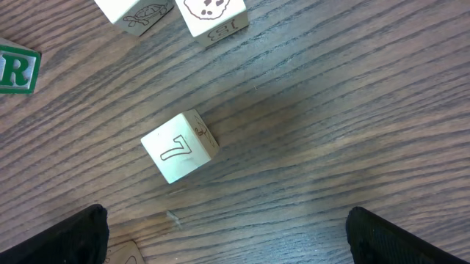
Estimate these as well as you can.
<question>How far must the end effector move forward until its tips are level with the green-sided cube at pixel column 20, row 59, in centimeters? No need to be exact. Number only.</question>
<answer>8</answer>
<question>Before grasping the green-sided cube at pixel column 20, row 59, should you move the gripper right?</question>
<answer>nope</answer>
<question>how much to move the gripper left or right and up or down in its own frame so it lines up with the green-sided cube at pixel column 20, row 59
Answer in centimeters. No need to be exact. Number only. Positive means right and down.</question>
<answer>[-13, -5]</answer>
